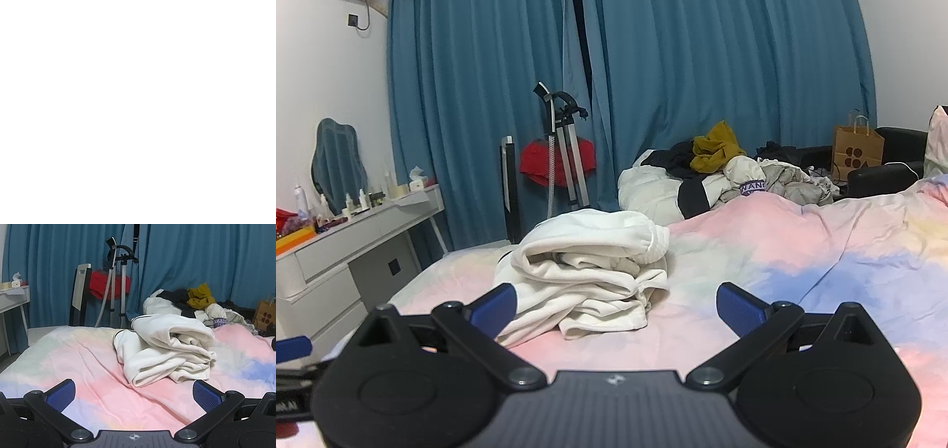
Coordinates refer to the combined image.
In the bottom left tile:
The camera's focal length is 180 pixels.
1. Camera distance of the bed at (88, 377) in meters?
The picture puts the bed at (88, 377) at a depth of 0.463 m.
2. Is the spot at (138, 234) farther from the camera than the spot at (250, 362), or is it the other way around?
Of the pair the spot at (138, 234) and the spot at (250, 362), the one farther out is the spot at (138, 234).
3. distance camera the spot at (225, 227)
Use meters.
The depth of the spot at (225, 227) is 1.545 m.
